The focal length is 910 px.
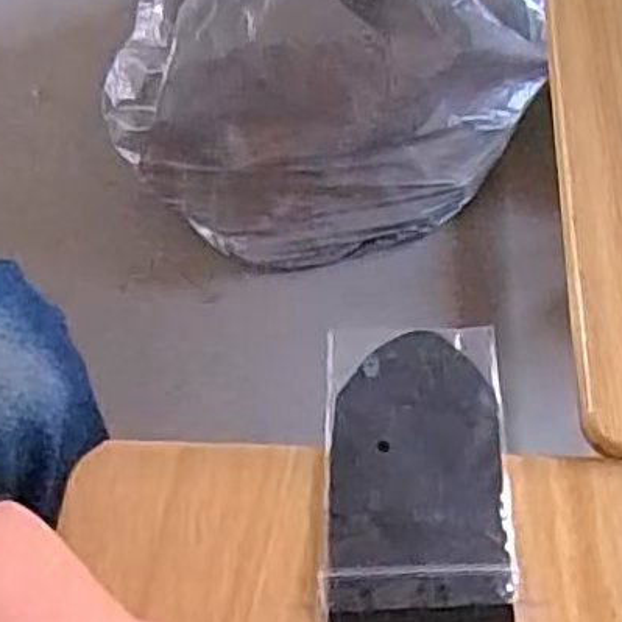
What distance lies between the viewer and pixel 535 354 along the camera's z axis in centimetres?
91.0

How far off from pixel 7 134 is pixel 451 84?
1.794ft

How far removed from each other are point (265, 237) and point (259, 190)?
5.1cm

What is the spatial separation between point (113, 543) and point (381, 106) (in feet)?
2.002

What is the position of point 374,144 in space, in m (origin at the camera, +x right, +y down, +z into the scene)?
(0.062, -0.163, 0.878)

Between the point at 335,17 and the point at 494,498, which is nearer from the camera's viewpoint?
the point at 494,498

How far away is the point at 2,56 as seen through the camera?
1.080 metres

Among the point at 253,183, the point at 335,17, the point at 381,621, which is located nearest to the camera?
the point at 381,621

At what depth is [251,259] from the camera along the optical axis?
95.0cm

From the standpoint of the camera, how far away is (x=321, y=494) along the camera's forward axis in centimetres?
32.1

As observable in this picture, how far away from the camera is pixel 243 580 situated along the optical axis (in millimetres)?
308

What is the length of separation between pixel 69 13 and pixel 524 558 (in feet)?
3.098

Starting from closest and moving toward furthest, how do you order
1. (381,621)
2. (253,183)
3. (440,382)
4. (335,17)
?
(381,621) → (440,382) → (335,17) → (253,183)

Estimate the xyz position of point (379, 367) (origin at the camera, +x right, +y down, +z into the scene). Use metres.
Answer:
(0.026, 0.021, 0.345)

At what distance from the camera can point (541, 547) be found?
0.308m

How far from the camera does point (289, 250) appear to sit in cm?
94.7

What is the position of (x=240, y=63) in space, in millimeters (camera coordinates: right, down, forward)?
(-65, -231, 845)

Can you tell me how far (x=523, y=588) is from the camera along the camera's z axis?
303mm

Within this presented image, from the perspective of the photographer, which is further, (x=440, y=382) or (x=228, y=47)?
(x=228, y=47)

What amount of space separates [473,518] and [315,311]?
2.126 ft

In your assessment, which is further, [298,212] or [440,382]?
[298,212]

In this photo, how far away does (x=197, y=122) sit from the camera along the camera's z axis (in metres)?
0.897

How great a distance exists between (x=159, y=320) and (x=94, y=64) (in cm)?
31.3
